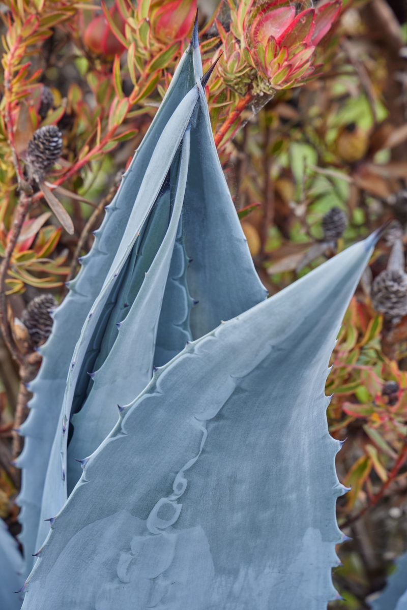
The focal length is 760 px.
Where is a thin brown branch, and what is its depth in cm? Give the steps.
Position in the image: (24, 397)
Edge pixels: (14, 457), (33, 351)
Size in pixels = √((33 − 14)² + (457 − 351)²) = 108 px
Real size ≈ 8.4 cm
Depth = focal length × real size / size in pixels = 760 × 8.4 / 108 = 59.1 cm
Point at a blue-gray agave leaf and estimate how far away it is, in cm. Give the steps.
Position in the image: (80, 310)
Edge pixels: (29, 570), (194, 31)
Size in pixels = √((194 − 29)² + (570 − 31)²) = 564 px
Real size ≈ 38.0 cm
Depth = focal length × real size / size in pixels = 760 × 38.0 / 564 = 51.2 cm
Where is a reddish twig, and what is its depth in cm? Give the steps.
Position in the image: (232, 118)
Edge pixels: (214, 143), (250, 92)
Size in pixels = √((250 − 214)² + (143 − 92)²) = 62 px
Real size ≈ 3.8 cm
Depth = focal length × real size / size in pixels = 760 × 3.8 / 62 = 46.6 cm
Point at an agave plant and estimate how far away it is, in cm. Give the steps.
Position in the image: (140, 293)
Edge pixels: (26, 549), (195, 30)
Size in pixels = √((195 − 26)² + (549 − 30)²) = 546 px
Real size ≈ 33.8 cm
Depth = focal length × real size / size in pixels = 760 × 33.8 / 546 = 47.0 cm
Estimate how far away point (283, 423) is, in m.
0.420
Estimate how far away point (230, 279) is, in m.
0.480
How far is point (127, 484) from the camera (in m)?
0.429
